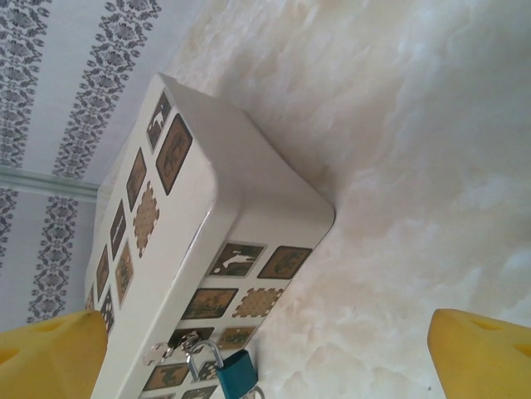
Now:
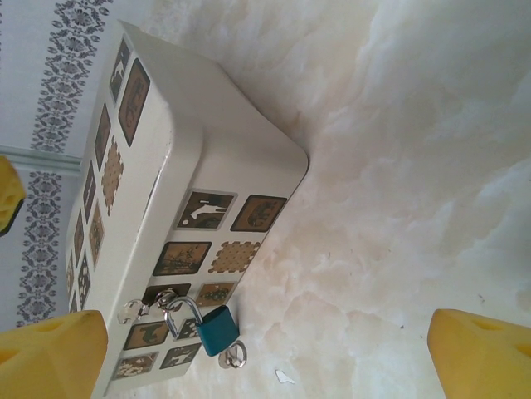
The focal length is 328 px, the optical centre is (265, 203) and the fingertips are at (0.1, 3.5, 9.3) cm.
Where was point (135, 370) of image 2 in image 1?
out of view
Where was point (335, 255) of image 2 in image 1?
[360, 309]
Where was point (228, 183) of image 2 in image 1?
[260, 236]
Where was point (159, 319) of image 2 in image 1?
[180, 361]
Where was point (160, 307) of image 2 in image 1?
[183, 350]
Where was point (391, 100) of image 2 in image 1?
[417, 165]
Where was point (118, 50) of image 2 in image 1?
[157, 101]
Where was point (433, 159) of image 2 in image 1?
[459, 225]
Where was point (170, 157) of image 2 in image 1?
[211, 214]
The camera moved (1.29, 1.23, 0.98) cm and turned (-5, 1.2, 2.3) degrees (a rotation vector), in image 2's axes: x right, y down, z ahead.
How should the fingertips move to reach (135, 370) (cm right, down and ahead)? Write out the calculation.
Match in image 1: out of view, so can't triangulate
Depth ≈ 23.9 cm
Right of the camera ≈ -9.6 cm
Down from the camera ≈ 12.3 cm
Offset = (right, down, depth) − fingertips = (-9.6, 12.3, 23.9) − (0.1, 3.5, 9.3) = (-9.7, 8.8, 14.6) cm
Is that point where the fingertips would close? no
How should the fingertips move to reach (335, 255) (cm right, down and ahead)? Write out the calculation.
Match in image 1: (360, 309)
Lens distortion: small
Without the rotation = (360, 309) rotated by (5, -1.2, -2.3) degrees = (354, 274)
Shift in x = 354 − 335 = 19 px
Pixels from centre = 354 − 265 = 89 px
Depth = (focal length × move right − pixels from centre × move ahead) / shift = (328 × 1.29 − 89 × 0.98) / 19 = (423.12 − 87.22) / 19 = 335.9 / 19 = 17.7 cm
Right of the camera = (x − centre x) × depth / focal length = (335 − 265) × 17.7 / 328 = 3.8 cm
Down from the camera = (y − centre y) × depth / focal length = (255 − 203) × 17.7 / 328 = 2.8 cm
Offset = (right, down, depth) − fingertips = (3.8, 2.8, 17.7) − (0.1, 3.5, 9.3) = (3.7, -0.7, 8.4) cm
Is that point where the fingertips would close? no
